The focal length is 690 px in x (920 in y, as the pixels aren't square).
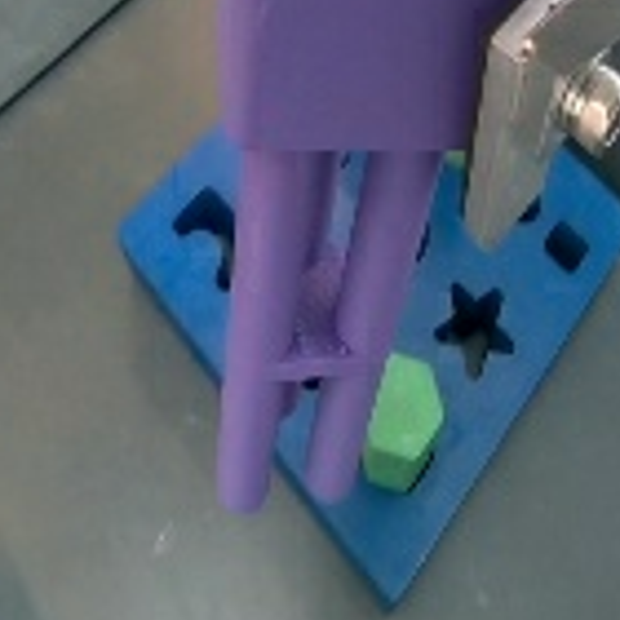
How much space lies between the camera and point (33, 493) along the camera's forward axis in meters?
0.431

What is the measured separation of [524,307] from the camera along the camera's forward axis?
0.401 meters

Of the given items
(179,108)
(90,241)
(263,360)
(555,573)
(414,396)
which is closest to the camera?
(263,360)

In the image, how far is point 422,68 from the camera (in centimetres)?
12.6

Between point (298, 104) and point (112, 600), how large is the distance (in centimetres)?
33.8

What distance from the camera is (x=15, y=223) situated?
0.486 meters

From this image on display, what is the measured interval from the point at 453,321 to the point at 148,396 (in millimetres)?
193

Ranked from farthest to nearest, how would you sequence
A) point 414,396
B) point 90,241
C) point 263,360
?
point 90,241
point 414,396
point 263,360

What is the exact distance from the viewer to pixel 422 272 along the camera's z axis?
411 mm

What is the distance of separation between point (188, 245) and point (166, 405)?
7.9cm

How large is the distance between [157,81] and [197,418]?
0.200 m

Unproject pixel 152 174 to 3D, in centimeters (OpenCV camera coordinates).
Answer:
(-11.1, -7.3, 49.4)

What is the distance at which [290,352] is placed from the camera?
0.176 meters

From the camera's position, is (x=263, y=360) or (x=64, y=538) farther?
(x=64, y=538)

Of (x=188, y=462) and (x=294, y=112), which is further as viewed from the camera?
(x=188, y=462)

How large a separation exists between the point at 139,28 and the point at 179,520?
28.5cm

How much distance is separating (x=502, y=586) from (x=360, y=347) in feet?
0.893

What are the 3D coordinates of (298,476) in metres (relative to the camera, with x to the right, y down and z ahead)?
(-0.005, 0.066, 0.379)

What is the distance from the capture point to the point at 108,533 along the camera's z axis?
0.422 m

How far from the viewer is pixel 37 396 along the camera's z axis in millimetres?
449

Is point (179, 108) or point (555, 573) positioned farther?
point (179, 108)

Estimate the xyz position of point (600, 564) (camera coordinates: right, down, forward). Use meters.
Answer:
(0.171, 0.112, 0.407)

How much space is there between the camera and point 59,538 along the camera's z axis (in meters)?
0.423
